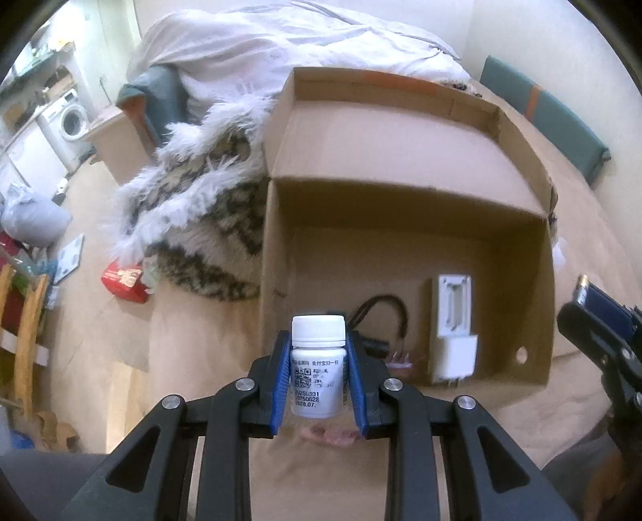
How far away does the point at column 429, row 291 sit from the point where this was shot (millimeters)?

265 mm

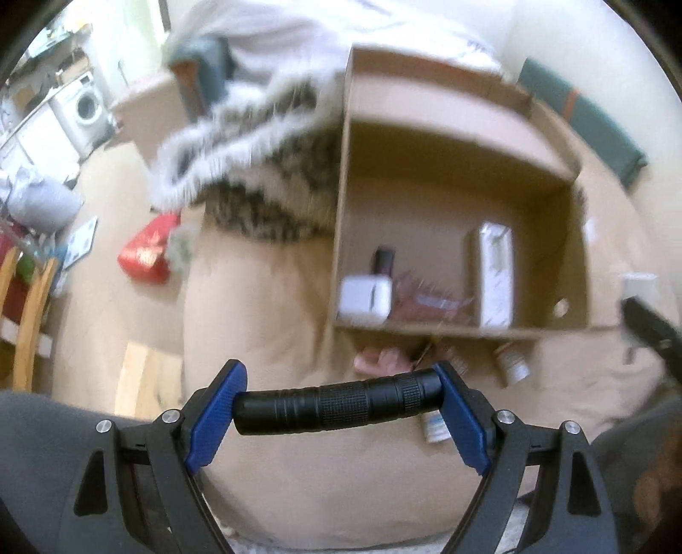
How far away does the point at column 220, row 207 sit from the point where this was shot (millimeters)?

297 mm

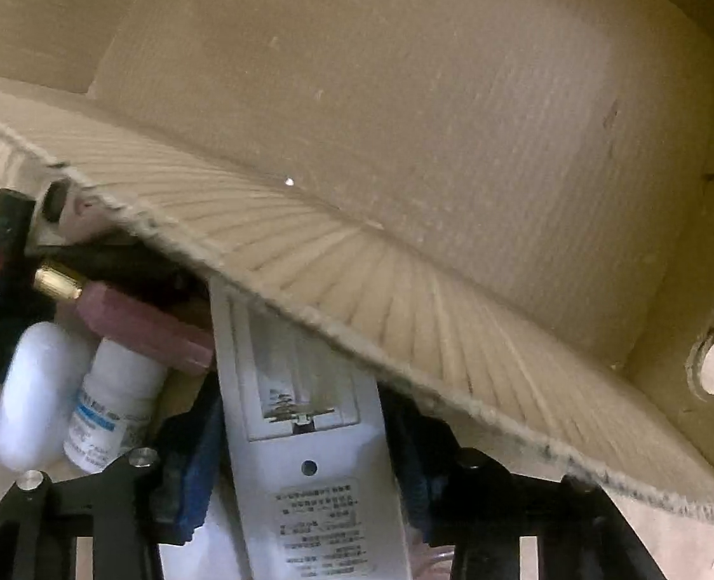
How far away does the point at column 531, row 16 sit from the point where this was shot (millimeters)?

97 mm

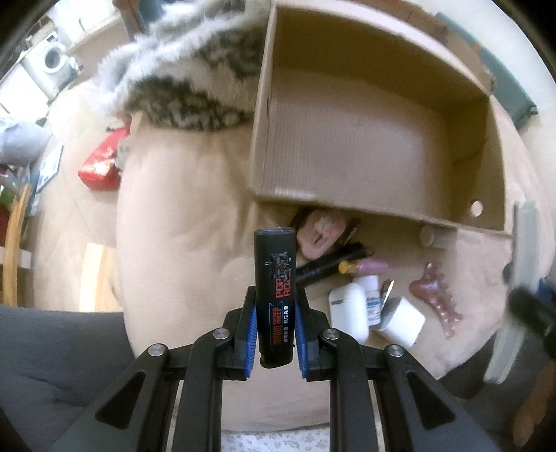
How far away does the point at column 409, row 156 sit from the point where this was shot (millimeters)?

226 mm

